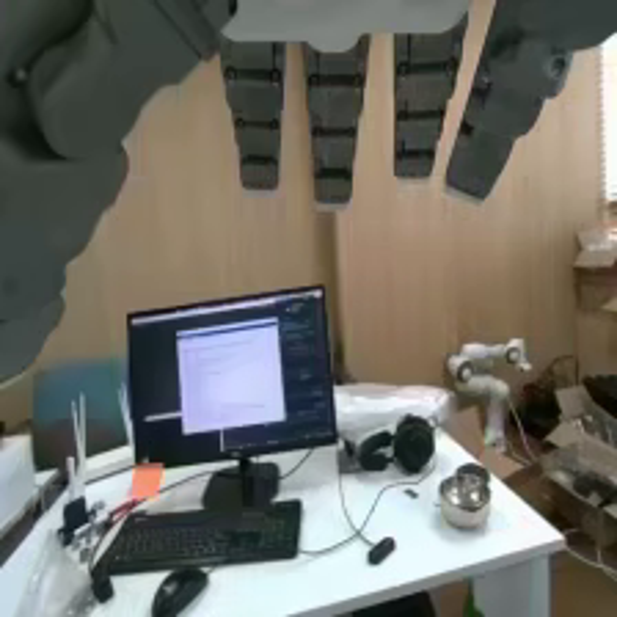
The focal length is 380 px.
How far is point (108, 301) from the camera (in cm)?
261.4
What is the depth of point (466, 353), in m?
2.629
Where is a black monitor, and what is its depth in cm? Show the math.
Location: (241, 381)
Edge pixels: (134, 411), (331, 390)
Apparent size = √((331 − 134)² + (411 − 390)²) = 198 px
Real size ≈ 53.3 cm
Distance from the camera = focal length × real size / apparent size = 380 × 53.3 / 198 = 102.3 cm
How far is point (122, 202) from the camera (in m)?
2.582
